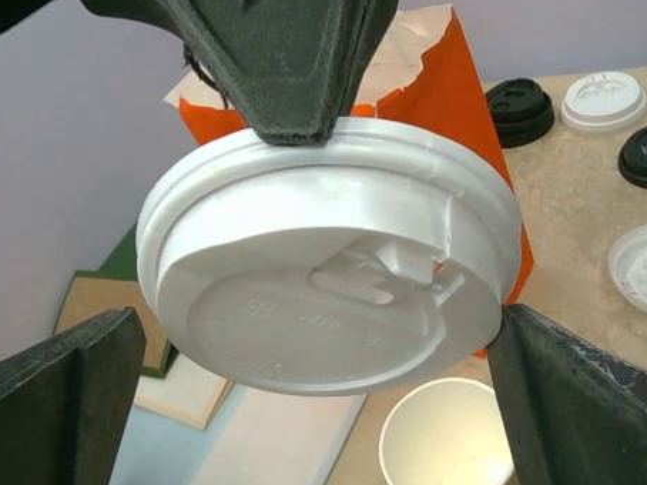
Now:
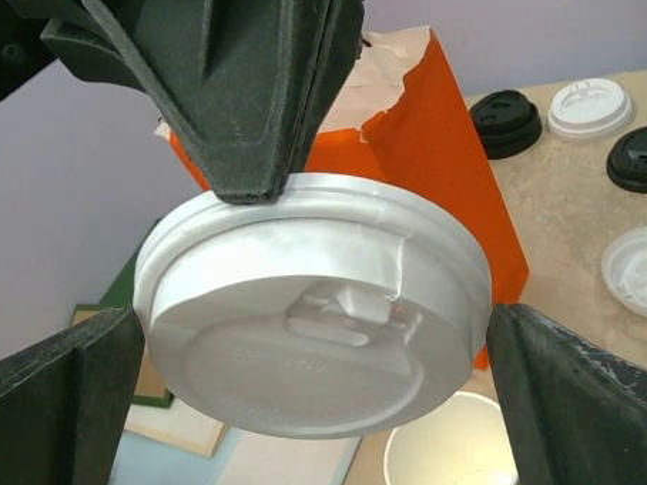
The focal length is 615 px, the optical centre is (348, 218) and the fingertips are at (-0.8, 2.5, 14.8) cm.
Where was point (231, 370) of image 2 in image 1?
[242, 322]
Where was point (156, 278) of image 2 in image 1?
[172, 220]
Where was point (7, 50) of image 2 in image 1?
out of view
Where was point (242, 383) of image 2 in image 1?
[252, 336]
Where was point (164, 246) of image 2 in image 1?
[188, 184]
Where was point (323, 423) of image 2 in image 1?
[331, 380]
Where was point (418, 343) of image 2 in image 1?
[451, 304]
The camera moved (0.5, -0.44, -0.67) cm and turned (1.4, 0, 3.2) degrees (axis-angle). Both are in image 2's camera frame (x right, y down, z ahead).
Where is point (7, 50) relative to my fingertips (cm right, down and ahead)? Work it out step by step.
Match in image 1: out of view, so can't triangulate
Depth ≈ 21.9 cm
Right of the camera ≈ -12.3 cm
Down from the camera ≈ -6.0 cm
Offset = (right, down, depth) - fingertips = (-12.3, -6.0, 21.9) - (-0.8, 2.5, 14.8) = (-11.5, -8.5, 7.1) cm
Between the fingers? no
